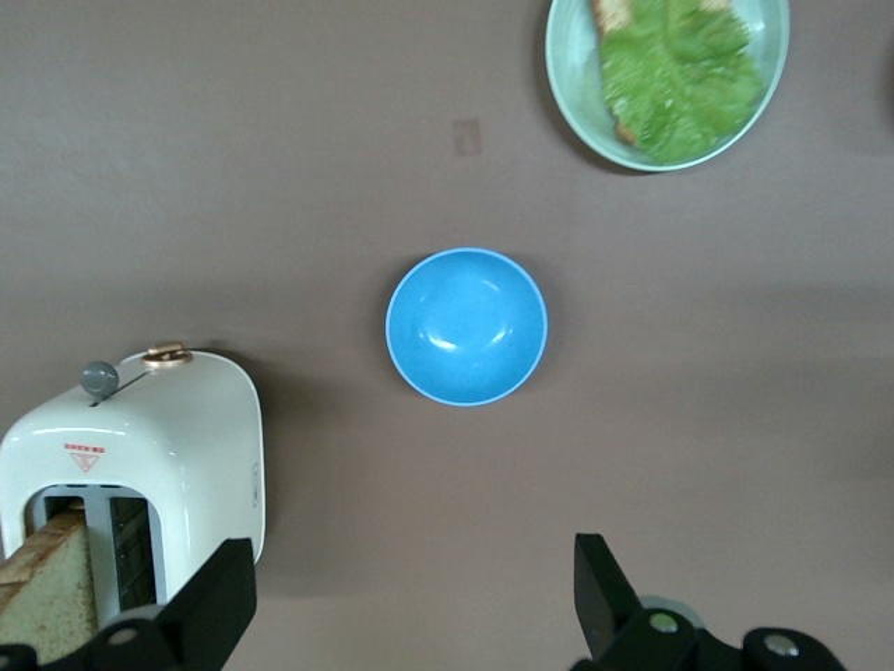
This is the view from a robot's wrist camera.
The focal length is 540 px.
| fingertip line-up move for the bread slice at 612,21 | Right: 13.9 centimeters, up: 29.4 centimeters |
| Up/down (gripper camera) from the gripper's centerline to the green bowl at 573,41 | Up |
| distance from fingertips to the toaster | 27.0 centimeters |
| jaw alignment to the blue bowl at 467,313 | Right: 2.4 centimeters, up: 5.8 centimeters |
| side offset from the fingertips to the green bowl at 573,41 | Right: 11.1 centimeters |
